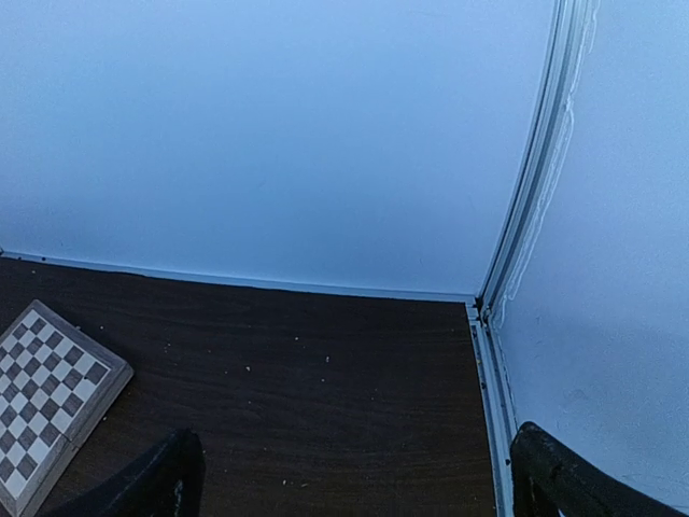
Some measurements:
Who's farther from the camera here, the surface at (483,321) or the surface at (286,478)?
The surface at (483,321).
I need to know which of the surface at (451,457) and the surface at (197,238) is farther from the camera.
The surface at (197,238).
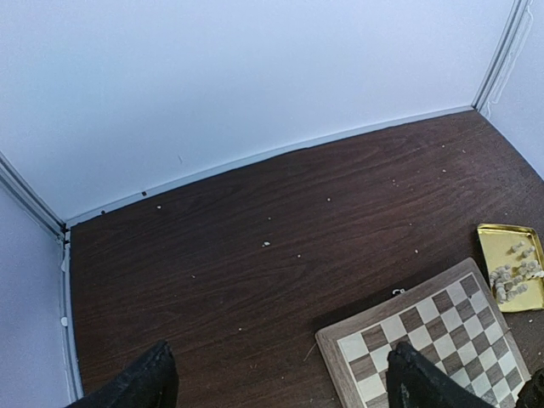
Who's farther from the camera here, the surface at (186,280) or the surface at (72,223)?
The surface at (72,223).
I need to know which of the surface at (498,263) and the surface at (130,65) is farther from the camera.
The surface at (498,263).
